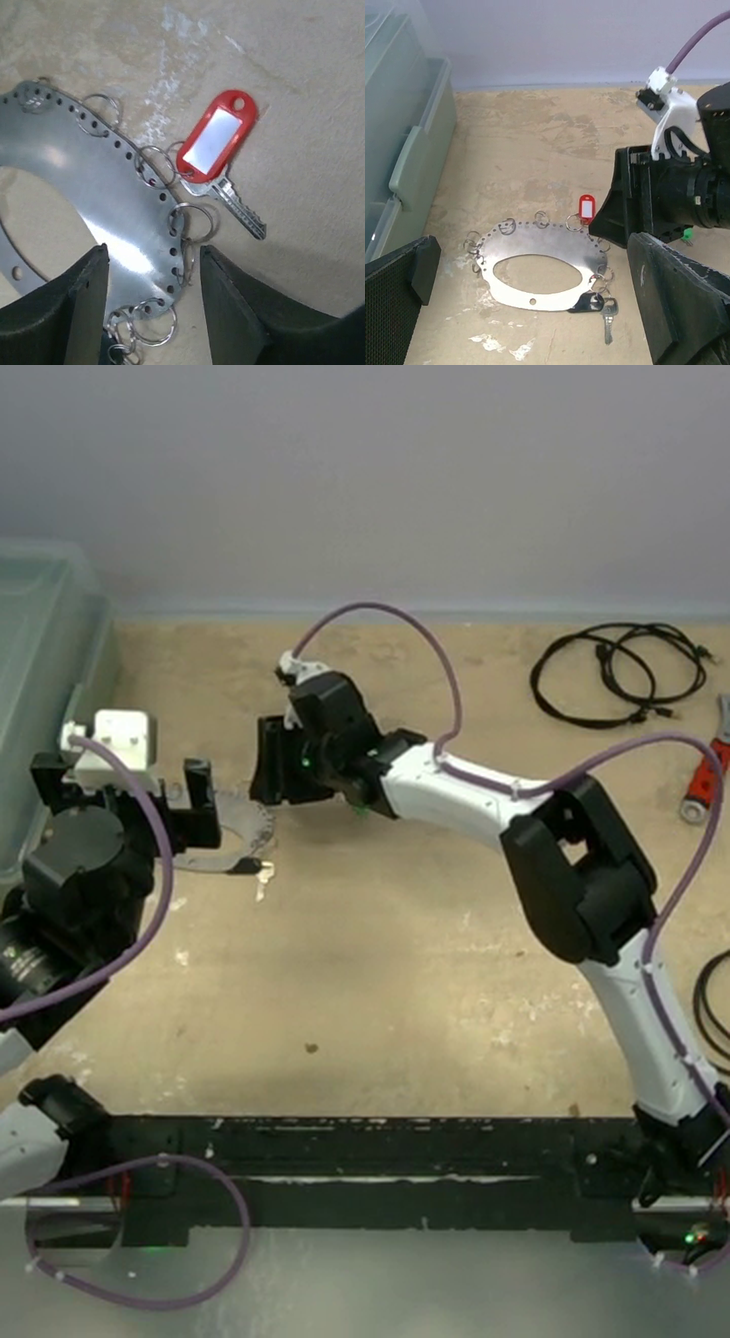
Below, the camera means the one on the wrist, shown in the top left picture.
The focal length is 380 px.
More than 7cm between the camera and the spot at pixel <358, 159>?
Yes
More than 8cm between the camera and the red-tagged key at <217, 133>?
Yes
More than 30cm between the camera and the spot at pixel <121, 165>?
No
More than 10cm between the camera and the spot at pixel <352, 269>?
Yes
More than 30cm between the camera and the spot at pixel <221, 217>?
No
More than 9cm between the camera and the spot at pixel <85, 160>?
Yes
